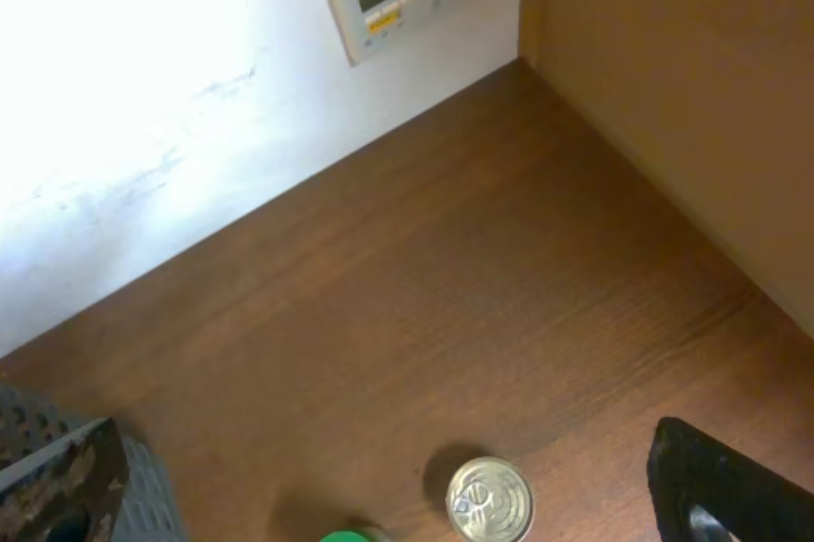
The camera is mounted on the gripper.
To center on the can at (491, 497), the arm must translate right.
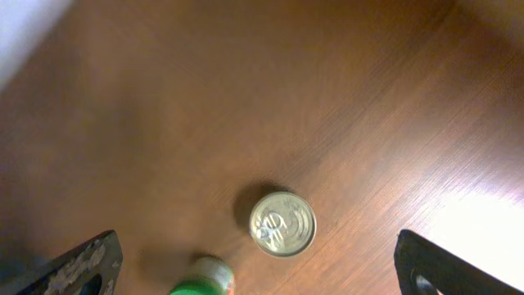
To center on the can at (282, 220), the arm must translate right.
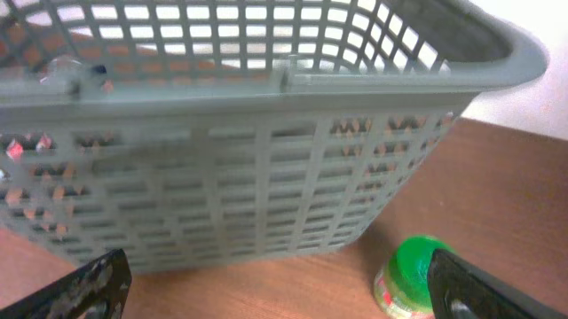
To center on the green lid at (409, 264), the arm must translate right.
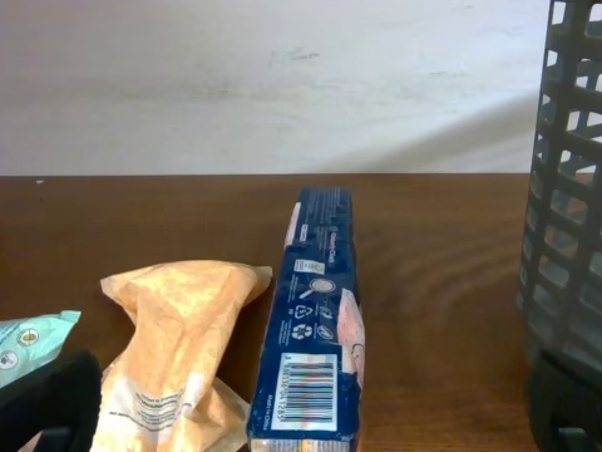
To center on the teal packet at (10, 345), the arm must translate left.
